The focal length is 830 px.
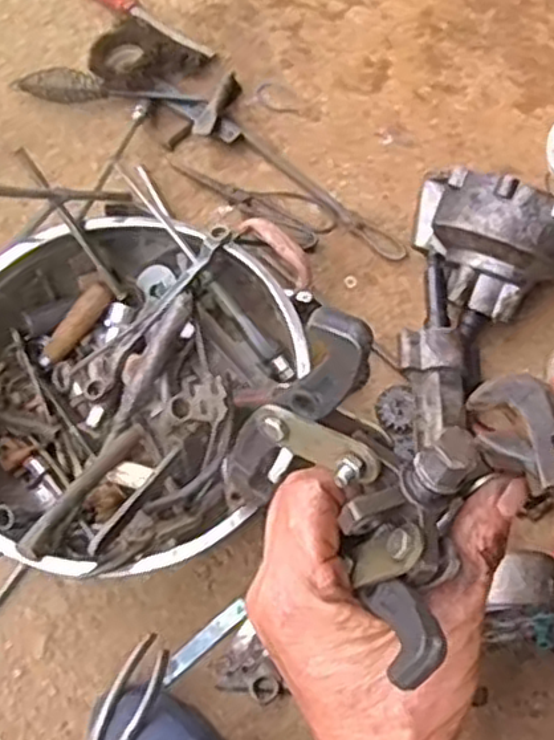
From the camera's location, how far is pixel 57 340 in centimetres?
81.3

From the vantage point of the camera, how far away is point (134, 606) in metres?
0.779

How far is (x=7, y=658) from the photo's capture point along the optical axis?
2.550 ft

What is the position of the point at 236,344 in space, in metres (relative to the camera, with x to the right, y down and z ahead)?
(-0.036, -0.024, 0.773)

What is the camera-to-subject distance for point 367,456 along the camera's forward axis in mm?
299

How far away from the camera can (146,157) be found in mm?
972

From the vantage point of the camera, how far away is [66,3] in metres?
1.070

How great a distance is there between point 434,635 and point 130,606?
1.857 feet

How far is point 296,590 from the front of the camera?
0.961ft

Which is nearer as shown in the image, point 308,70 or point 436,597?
point 436,597

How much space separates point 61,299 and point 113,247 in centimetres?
7.5

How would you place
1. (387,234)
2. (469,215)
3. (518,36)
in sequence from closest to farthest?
(469,215) < (387,234) < (518,36)

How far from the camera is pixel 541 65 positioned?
0.977 metres

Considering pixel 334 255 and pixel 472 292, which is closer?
pixel 472 292

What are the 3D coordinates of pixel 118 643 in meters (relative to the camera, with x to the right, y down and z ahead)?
(-0.143, 0.250, 0.767)

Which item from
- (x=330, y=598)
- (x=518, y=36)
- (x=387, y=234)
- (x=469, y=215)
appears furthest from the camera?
(x=518, y=36)

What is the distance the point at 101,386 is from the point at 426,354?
29.4 cm

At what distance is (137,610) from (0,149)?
22.51 inches

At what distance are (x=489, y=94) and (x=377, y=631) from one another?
82.3 cm

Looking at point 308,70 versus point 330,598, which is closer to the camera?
point 330,598

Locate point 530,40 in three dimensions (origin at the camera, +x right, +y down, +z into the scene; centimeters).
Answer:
(30.7, -39.8, 99.3)

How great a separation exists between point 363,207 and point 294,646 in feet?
2.281

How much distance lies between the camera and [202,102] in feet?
3.199
